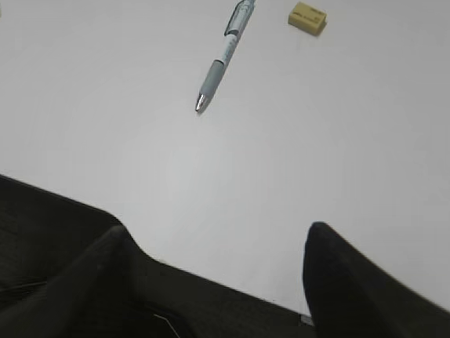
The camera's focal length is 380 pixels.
Question: Find the offset of the yellow eraser at (305, 17) from the fingertip point, expressed in the gripper frame. Answer in cm. Return JSON. Count left and down and forward as positive.
Answer: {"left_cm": -8.8, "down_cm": -5.6, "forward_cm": 30.1}

